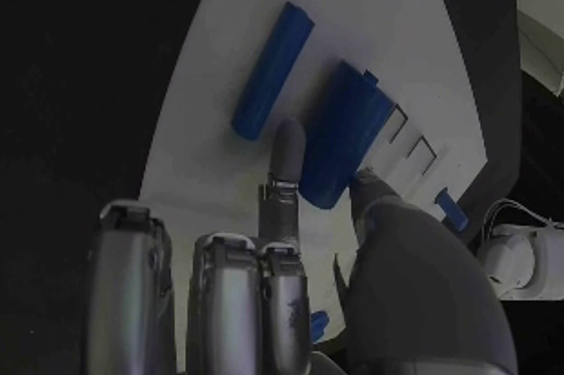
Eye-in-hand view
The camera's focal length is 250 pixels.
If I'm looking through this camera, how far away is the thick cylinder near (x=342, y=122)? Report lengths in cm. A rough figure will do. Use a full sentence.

The estimated depth of the thick cylinder near (x=342, y=122) from the camera is 11 centimeters.

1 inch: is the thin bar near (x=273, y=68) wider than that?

Nope

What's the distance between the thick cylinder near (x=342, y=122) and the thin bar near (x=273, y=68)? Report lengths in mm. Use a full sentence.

As the crow flies, the thick cylinder near (x=342, y=122) to the thin bar near (x=273, y=68) is 39 millimeters.

